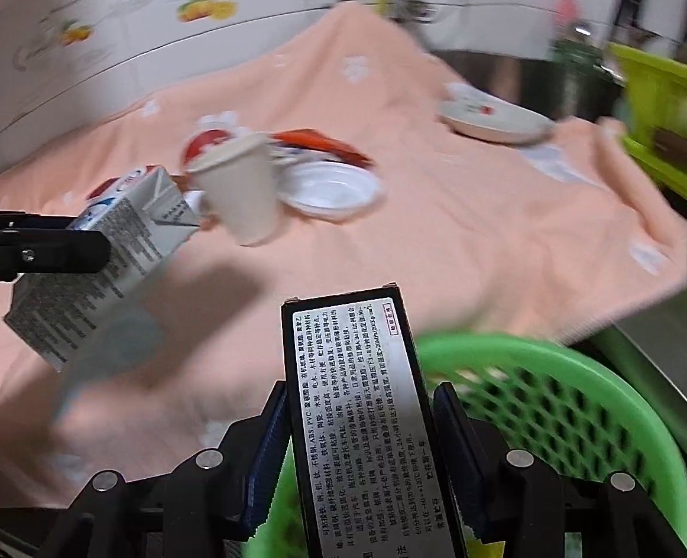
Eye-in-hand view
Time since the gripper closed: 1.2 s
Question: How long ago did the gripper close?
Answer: 1.2 seconds ago

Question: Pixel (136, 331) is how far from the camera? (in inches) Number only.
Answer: 9.8

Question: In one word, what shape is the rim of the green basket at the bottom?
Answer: Round

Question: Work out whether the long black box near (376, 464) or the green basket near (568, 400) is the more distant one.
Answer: green basket

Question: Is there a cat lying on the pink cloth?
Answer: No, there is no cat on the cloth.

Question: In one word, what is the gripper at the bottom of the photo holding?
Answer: Box

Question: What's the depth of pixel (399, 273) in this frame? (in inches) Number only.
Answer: 10.0

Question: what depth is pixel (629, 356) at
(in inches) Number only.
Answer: 7.4

